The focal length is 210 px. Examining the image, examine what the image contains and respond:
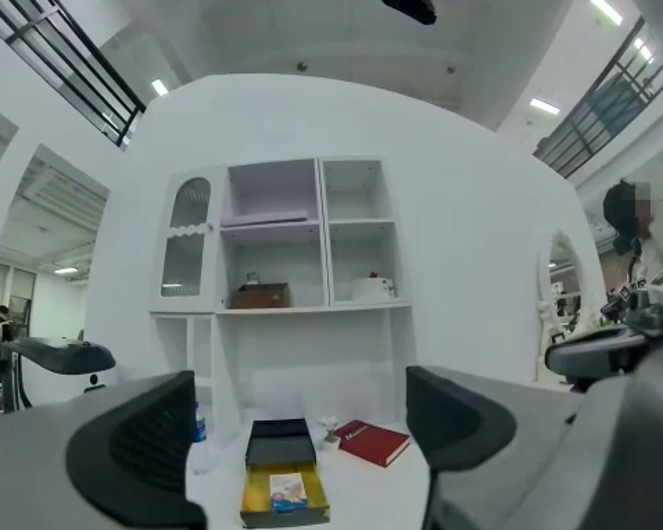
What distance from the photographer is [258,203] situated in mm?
1026

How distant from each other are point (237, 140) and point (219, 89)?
1059 millimetres

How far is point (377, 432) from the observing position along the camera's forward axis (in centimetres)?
63.7

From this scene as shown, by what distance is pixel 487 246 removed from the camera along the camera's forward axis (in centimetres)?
105.9

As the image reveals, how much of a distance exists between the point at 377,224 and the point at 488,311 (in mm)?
758

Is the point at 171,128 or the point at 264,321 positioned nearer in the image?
the point at 264,321

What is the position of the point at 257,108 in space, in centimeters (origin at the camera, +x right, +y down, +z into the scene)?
(-56.7, -127.4, 141.1)

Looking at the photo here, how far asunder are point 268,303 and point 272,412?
0.506 m

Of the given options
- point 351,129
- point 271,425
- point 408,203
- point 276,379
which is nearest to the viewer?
point 271,425

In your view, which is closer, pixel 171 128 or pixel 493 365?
pixel 493 365

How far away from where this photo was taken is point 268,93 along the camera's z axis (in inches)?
58.83

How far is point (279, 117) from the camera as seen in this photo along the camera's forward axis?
135.6 centimetres

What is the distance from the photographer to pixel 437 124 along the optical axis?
136.5 cm

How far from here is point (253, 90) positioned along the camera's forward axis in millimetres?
1528

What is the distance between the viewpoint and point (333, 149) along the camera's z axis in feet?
4.057

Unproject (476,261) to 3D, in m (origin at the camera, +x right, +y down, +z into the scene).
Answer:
(0.780, -0.024, 1.029)

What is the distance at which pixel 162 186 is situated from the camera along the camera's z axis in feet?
3.852

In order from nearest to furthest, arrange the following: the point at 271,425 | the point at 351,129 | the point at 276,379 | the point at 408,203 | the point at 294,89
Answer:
1. the point at 271,425
2. the point at 276,379
3. the point at 408,203
4. the point at 351,129
5. the point at 294,89

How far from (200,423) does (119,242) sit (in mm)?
1423

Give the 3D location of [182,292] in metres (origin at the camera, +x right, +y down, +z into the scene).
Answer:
(-0.544, 0.097, 0.651)

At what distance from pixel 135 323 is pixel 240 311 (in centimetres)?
87.8

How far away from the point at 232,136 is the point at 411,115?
134.0 centimetres

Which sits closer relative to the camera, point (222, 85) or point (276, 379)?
point (276, 379)
